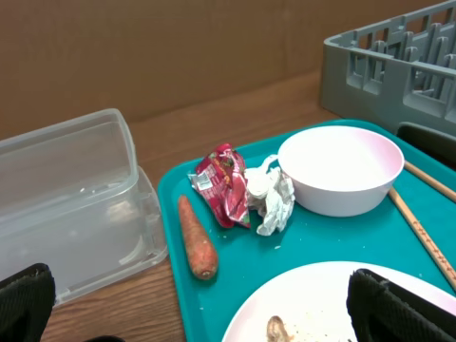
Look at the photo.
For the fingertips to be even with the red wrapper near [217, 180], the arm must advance 0.273 m.
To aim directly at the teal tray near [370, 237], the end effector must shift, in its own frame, down.
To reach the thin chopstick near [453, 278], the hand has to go right.
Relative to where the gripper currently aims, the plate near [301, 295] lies 0.078 m right and 0.121 m down.
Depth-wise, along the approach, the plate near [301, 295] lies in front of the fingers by 0.102 m.
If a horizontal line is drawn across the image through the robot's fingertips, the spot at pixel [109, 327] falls below it.
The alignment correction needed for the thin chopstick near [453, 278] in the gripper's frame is 0.194 m right and 0.105 m down.
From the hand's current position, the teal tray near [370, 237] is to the right.
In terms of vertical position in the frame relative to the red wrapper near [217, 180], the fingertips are further down.
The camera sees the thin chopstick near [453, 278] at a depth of 0.234 m.
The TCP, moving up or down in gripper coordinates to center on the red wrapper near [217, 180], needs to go 0.108 m down.
